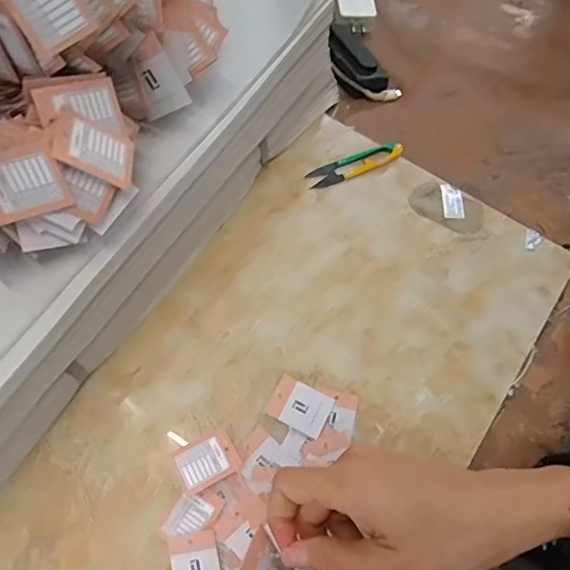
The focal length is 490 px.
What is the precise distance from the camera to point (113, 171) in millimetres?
318

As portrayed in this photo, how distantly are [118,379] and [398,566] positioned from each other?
28.1 cm

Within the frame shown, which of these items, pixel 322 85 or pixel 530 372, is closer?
pixel 530 372

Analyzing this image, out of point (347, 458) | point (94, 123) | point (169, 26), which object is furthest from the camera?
point (169, 26)

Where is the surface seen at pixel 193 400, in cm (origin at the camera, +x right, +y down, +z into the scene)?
(-7.8, 9.9, 41.5)

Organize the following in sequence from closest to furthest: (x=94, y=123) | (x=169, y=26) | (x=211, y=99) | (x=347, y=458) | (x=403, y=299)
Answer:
(x=347, y=458) → (x=94, y=123) → (x=169, y=26) → (x=211, y=99) → (x=403, y=299)

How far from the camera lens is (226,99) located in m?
0.410

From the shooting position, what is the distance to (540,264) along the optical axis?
48.1 cm

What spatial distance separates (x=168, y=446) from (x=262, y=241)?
209 mm

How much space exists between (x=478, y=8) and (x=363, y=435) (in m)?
0.570

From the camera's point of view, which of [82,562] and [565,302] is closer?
[82,562]

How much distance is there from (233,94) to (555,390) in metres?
0.377

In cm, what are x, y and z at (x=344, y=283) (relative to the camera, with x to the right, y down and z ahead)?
(5.7, -0.1, 46.7)

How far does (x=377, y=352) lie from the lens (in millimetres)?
439

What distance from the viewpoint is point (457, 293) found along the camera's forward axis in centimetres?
46.6

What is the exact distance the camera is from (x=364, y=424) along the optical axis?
41.2cm

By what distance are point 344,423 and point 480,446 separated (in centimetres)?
11.8

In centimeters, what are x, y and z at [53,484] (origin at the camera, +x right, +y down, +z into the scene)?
(-18.5, 16.0, 38.5)

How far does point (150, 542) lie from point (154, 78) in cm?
34.6

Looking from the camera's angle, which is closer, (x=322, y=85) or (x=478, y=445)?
(x=478, y=445)

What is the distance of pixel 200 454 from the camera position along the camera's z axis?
38.7 cm

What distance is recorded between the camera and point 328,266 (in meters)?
0.472

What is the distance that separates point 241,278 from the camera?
0.466 meters
